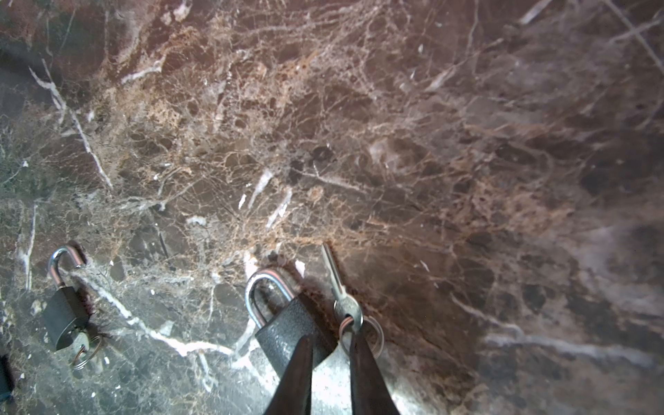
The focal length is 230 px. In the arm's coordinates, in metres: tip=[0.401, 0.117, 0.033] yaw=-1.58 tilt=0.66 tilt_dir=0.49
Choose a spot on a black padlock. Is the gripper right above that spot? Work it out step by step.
Black padlock: pixel (284, 327)
Going straight down, the gripper lands at: (333, 339)
Error right in the picture: about -0.023 m
Error up in the picture: about 0.004 m
Picture right, in the arm's axes = (cos(yaw), sin(yaw)) = (cos(-1.58), sin(-1.58)) = (-0.009, -1.000)
Picture up, in the arm's axes = (-sin(yaw), cos(yaw)) = (1.000, -0.009)
Move = error right * picture right + error up * picture up = -0.023 * (-0.009, -1.000) + 0.004 * (1.000, -0.009) = (0.004, 0.023) m
Target = tip + move = (0.401, 0.117) + (0.004, 0.023) = (0.405, 0.140) m
Distance to move = sqrt(0.004^2 + 0.023^2) = 0.023 m
Lined up (within 0.02 m)? 0.023 >= 0.02, so no
